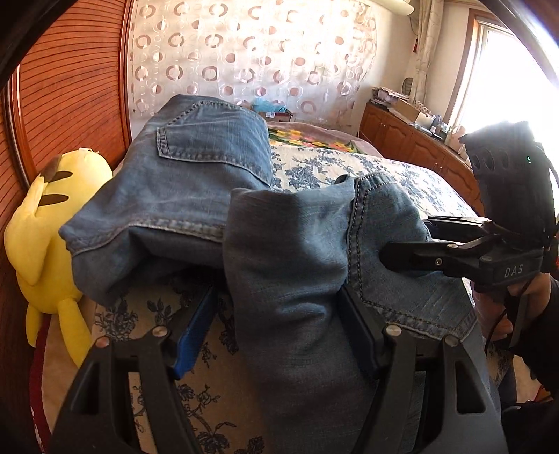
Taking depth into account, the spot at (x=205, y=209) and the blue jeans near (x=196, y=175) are 4 cm apart.
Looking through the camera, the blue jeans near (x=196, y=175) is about 15 cm away.
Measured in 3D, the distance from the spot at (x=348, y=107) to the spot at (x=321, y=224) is 226 cm.
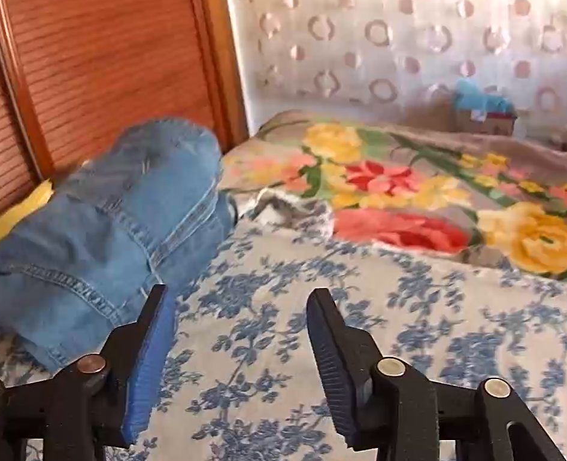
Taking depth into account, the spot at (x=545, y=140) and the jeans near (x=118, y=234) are 199 cm apart.
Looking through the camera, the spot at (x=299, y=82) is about 205 cm away.
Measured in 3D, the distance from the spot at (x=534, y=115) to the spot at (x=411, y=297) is 179 cm.
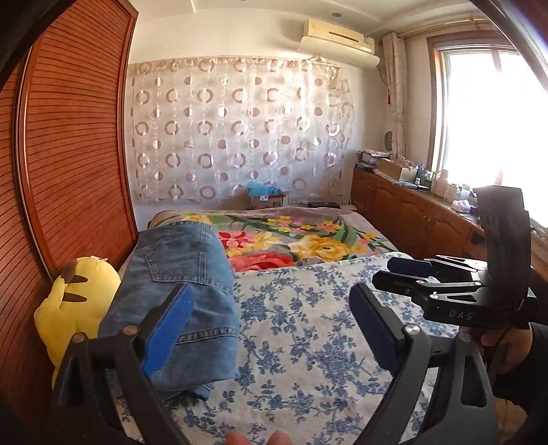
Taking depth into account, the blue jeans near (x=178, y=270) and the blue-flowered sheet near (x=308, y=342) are 22 cm apart.
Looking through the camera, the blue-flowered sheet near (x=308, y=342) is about 29 cm away.
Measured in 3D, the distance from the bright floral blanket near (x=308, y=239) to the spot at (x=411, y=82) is 203 cm.
